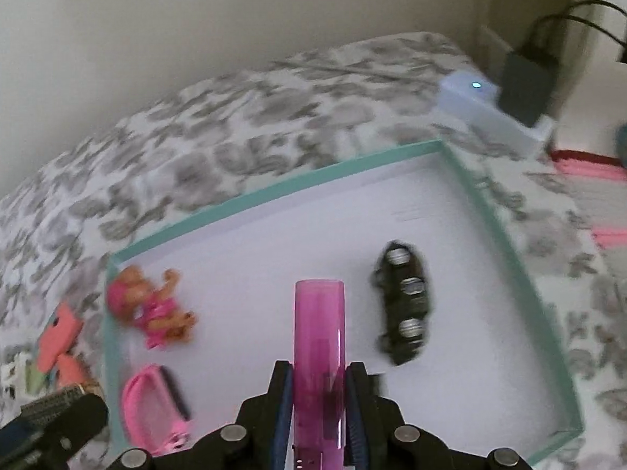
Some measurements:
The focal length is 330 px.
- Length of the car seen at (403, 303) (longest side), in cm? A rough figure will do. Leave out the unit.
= 7
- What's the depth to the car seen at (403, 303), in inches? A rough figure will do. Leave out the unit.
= 7
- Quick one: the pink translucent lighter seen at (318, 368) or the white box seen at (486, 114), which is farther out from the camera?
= white box
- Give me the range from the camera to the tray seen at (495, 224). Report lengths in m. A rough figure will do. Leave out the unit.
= 0.20
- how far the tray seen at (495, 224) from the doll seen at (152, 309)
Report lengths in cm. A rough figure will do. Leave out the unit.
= 24
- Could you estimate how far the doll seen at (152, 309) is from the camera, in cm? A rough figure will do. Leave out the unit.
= 21
